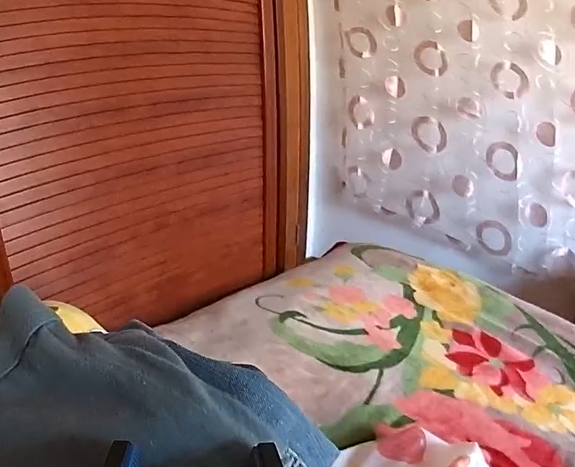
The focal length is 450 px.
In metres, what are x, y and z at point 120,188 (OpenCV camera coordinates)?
(-0.294, -0.090, 0.796)

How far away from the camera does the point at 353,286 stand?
3.207 ft

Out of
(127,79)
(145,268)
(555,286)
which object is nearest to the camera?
(127,79)

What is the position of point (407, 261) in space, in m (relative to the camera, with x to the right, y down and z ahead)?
(0.301, 0.059, 1.131)

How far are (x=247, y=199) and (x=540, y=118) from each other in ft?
3.487

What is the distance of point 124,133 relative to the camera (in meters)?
0.776

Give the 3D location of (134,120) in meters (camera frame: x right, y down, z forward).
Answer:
(-0.261, -0.213, 0.787)

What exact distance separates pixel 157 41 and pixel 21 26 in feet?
0.862

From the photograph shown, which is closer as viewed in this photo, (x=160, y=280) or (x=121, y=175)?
(x=121, y=175)

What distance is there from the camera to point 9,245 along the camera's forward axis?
25.05 inches

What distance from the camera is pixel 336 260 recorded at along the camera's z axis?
1.089 meters

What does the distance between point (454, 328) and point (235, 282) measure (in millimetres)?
529

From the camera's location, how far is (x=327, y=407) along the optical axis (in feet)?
2.090

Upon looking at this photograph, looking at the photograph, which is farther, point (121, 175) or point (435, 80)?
point (435, 80)

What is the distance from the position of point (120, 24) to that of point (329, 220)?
145.8cm

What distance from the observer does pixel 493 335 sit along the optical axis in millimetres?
875

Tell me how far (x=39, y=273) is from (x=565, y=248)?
1.569 m

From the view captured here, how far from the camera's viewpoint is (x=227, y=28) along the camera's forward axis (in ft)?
2.960

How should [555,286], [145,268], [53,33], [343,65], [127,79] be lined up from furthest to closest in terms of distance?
1. [343,65]
2. [555,286]
3. [145,268]
4. [127,79]
5. [53,33]

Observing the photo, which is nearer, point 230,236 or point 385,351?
point 385,351

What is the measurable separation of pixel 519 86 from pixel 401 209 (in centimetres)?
70.0

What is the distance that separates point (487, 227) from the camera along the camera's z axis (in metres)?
1.597

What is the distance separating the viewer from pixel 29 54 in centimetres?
59.9
